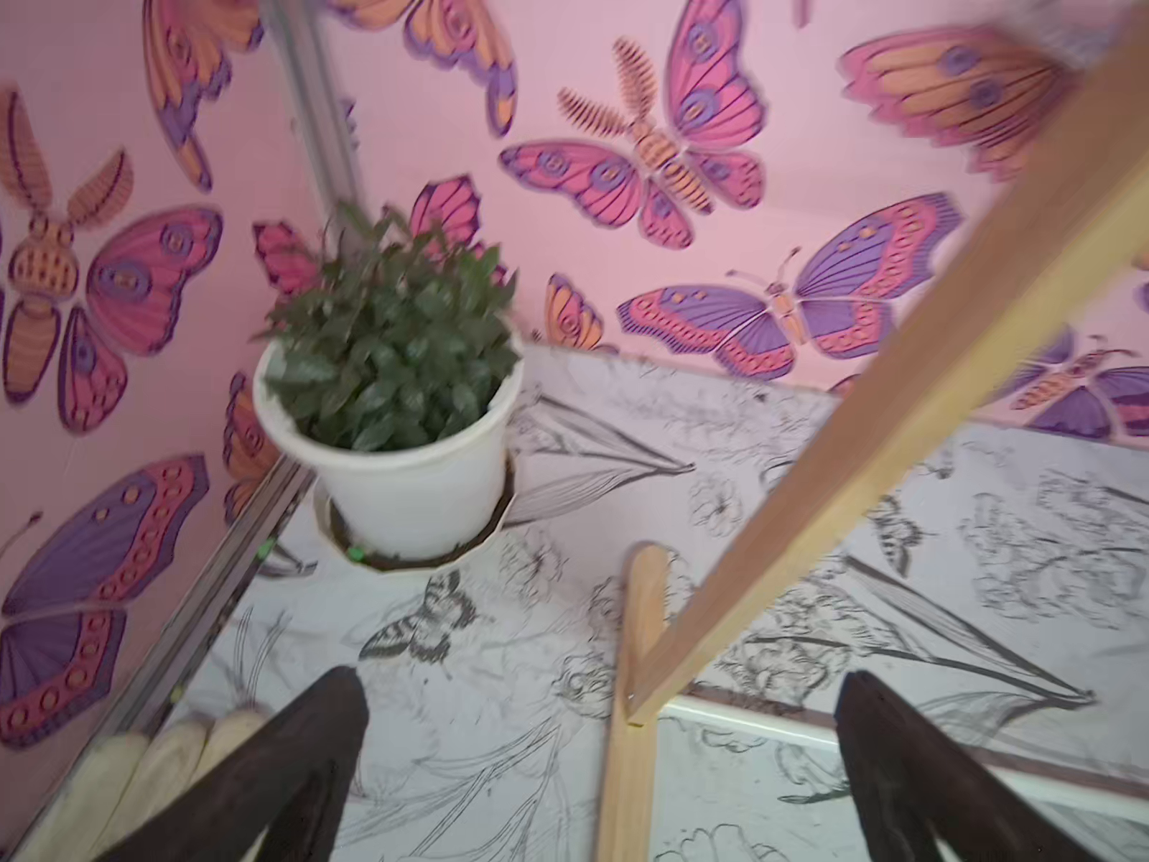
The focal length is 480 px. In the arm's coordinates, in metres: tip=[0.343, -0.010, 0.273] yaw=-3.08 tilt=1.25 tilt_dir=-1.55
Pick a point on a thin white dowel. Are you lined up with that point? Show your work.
Thin white dowel: pixel (1039, 788)
Where the gripper would land if it went straight down: (554, 854)
Gap right in the image: about 0.325 m
Gap up in the image: about 0.034 m
Image right, in the arm's axes = (cos(yaw), sin(yaw)) = (cos(-3.08), sin(-3.08)) = (-0.998, -0.062)
Image up, in the arm's axes = (-sin(yaw), cos(yaw)) = (0.062, -0.998)
Move = gap right * image right + gap up * image up = 0.325 * (-0.998, -0.062) + 0.034 * (0.062, -0.998) = (-0.322, -0.054) m
Target = tip + move = (0.343, -0.010) + (-0.322, -0.054) = (0.021, -0.064) m
Length of the move = sqrt((-0.322)^2 + (-0.054)^2) = 0.326 m
Lined up (within 0.02 m)? 0.326 >= 0.02, so no
